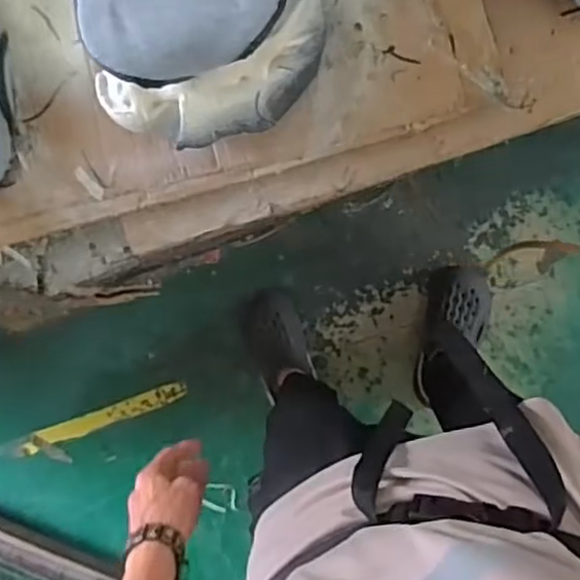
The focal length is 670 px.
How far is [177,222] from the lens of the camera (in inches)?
27.86

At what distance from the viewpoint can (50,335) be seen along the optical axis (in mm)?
1563

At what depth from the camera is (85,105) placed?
0.679 m

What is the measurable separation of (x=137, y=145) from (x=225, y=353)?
2.866ft

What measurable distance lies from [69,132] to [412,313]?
912 mm

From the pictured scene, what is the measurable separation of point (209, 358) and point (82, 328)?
0.937 feet

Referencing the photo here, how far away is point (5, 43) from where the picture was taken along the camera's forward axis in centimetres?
65.4

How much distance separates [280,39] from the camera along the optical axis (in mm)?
565

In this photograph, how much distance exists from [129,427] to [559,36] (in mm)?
1259

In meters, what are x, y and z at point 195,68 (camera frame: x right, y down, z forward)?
(-0.073, -0.176, 0.513)

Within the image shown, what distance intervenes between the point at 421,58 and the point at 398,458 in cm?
35.6

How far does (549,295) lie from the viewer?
54.62 inches

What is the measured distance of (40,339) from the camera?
157.9cm

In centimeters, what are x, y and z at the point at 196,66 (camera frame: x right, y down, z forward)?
(-7.2, -17.7, 51.1)

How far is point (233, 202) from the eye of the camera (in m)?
0.685

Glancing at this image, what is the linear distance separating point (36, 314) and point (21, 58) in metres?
0.940

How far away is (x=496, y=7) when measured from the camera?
2.005 feet

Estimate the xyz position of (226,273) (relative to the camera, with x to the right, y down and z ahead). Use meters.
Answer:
(-0.131, -0.046, 1.451)
